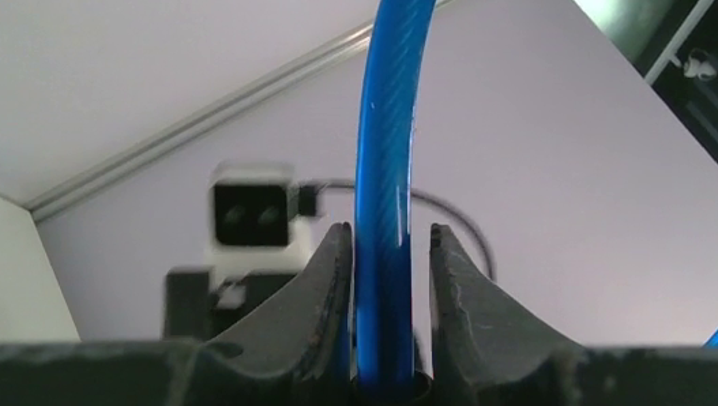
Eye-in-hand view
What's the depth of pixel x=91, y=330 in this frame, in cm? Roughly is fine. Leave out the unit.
87
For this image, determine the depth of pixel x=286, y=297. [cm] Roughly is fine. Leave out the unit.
10
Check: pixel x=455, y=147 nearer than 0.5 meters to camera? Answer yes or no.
No.
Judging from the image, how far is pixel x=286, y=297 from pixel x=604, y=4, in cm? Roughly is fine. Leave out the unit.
249
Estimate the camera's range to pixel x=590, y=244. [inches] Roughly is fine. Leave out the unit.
33
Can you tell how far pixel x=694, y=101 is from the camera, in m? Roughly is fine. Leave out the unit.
2.42
